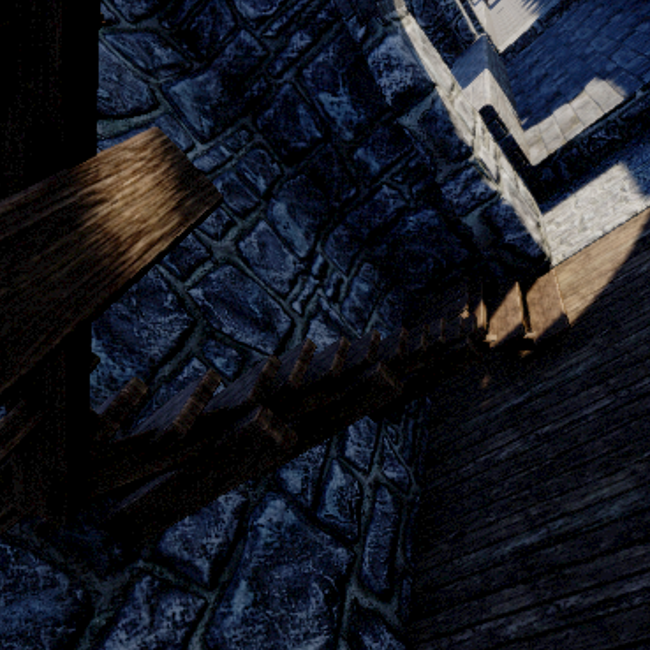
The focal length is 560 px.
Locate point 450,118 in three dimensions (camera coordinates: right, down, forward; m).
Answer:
(1.22, -1.92, 5.57)

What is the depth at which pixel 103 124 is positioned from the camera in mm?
4292

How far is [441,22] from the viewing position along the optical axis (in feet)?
52.0

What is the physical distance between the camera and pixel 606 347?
4339 mm

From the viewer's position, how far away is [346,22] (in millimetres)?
5473

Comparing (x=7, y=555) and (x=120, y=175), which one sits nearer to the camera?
(x=120, y=175)

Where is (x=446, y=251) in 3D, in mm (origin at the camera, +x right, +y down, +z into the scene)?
(1380, -788, 6336)

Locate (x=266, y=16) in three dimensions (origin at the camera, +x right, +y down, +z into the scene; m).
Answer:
(-0.49, -2.77, 5.68)

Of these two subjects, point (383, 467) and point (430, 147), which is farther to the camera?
point (430, 147)

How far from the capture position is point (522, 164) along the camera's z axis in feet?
25.0

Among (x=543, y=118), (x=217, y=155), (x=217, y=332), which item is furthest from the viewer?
(x=543, y=118)

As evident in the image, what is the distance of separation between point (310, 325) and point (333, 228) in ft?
5.54

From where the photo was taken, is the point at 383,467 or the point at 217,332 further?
the point at 383,467

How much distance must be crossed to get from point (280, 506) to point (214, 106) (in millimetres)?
3940

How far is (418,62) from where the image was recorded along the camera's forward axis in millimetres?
5685

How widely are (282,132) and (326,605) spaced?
459 centimetres

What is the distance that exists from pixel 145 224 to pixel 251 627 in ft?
7.99

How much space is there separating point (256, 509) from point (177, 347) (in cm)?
110

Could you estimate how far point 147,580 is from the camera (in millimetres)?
2571

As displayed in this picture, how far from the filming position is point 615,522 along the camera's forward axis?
3.04 meters

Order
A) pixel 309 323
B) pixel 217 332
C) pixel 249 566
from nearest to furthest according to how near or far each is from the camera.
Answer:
pixel 249 566, pixel 217 332, pixel 309 323

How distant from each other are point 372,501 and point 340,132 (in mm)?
3752

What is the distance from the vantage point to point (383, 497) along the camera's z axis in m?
4.24
